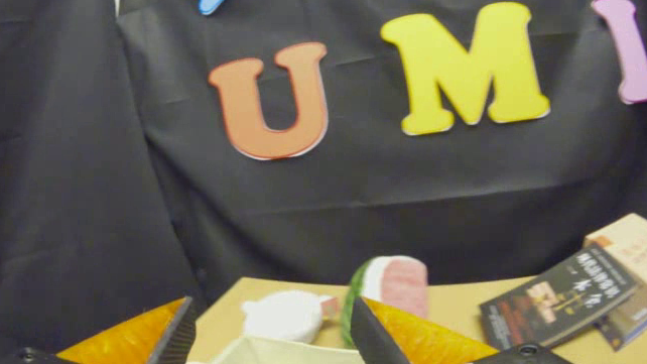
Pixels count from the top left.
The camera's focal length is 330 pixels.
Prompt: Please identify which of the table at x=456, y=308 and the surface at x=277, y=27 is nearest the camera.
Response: The table at x=456, y=308, it seems.

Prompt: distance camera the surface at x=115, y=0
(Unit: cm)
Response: 78.7 centimetres, roughly.

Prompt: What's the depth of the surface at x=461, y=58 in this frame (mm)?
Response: About 637 millimetres.

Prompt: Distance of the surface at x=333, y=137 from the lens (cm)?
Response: 78.3 centimetres, roughly.

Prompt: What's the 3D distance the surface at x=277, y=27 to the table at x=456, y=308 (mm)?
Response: About 877 millimetres apart.

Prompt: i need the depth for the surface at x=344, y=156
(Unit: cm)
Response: Its depth is about 78.7 centimetres.

